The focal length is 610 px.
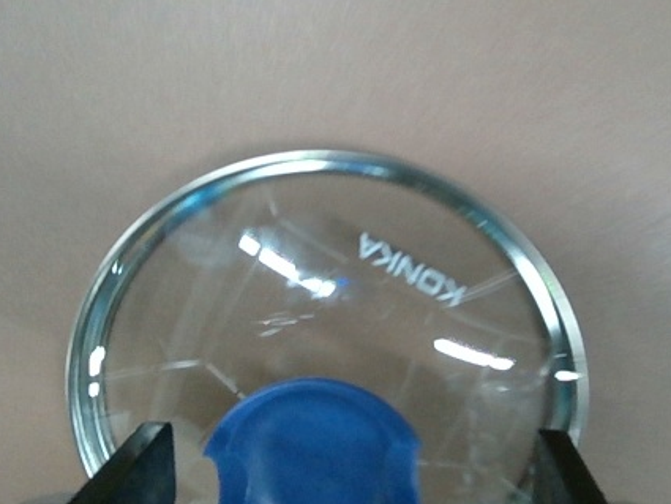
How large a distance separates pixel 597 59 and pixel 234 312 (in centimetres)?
14.2

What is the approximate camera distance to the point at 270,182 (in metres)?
0.196

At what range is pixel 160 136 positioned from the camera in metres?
0.195

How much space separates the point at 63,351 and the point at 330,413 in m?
0.108

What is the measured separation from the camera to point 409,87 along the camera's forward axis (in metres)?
0.187

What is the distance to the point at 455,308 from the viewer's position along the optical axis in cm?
20.3

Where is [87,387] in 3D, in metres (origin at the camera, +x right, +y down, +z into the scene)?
(-0.082, 0.045, 0.214)

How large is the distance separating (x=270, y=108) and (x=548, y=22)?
9.0cm

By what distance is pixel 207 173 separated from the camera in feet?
0.646

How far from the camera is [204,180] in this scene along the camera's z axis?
19.7 cm

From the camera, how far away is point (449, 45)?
0.602 feet

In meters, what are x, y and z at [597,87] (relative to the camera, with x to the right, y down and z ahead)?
(0.082, -0.052, 0.184)

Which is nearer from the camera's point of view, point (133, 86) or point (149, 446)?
point (149, 446)

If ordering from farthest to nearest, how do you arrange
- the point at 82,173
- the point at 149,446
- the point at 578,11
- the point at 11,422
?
1. the point at 11,422
2. the point at 82,173
3. the point at 578,11
4. the point at 149,446

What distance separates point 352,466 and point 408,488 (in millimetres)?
16

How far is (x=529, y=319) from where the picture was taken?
0.661 feet

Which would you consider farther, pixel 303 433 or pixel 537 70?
pixel 537 70

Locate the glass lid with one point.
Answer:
(359, 275)
